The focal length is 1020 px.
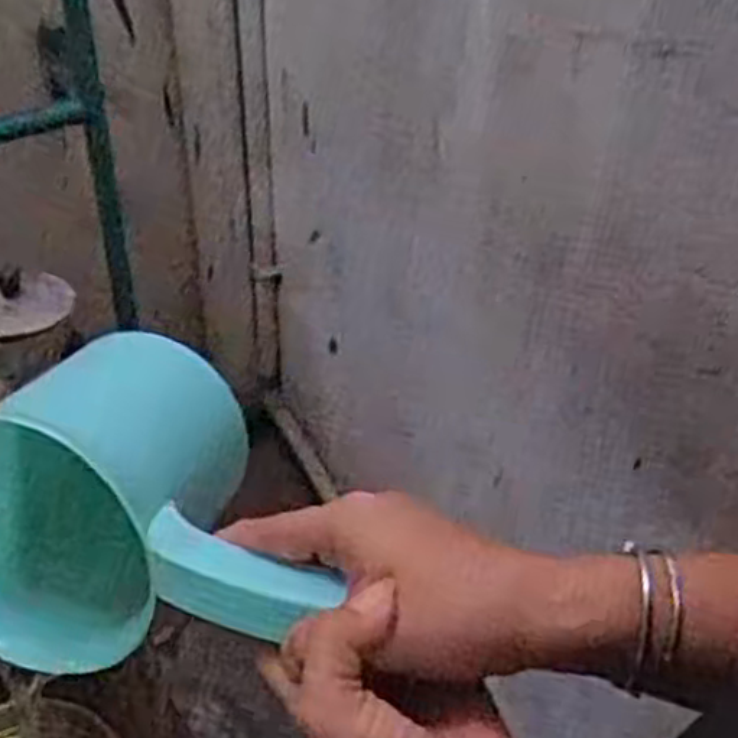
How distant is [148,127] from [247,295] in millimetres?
321

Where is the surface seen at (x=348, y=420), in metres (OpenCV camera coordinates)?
(-0.030, 0.073, 1.442)

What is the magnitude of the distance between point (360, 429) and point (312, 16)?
21.29 inches

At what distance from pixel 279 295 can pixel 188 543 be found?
4.138 ft

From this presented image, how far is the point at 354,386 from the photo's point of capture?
139.9 centimetres

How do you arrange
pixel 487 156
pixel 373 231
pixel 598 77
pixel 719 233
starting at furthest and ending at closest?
pixel 373 231 > pixel 487 156 > pixel 598 77 > pixel 719 233

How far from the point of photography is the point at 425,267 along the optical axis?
110.3 centimetres

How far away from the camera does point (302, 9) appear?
1.317 meters

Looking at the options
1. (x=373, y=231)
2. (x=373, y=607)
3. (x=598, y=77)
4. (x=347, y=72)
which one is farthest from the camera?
(x=347, y=72)

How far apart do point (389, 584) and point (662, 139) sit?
42.7cm

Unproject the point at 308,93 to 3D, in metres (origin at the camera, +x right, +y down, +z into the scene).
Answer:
(-0.086, -0.384, 1.427)

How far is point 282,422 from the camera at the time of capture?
175.6 cm

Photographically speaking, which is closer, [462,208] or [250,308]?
[462,208]

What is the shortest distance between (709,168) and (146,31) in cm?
94.2

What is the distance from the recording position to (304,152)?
1490mm

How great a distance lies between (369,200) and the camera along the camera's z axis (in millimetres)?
1266

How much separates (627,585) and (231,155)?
1.247 m

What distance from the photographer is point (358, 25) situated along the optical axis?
1.305 m

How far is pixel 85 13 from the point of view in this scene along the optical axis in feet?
4.349

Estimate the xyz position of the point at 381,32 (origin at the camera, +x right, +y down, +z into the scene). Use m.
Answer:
(0.013, -0.400, 1.228)

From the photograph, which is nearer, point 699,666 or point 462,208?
point 699,666

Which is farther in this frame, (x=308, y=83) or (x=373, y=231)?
(x=308, y=83)

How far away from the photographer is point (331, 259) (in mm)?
1441
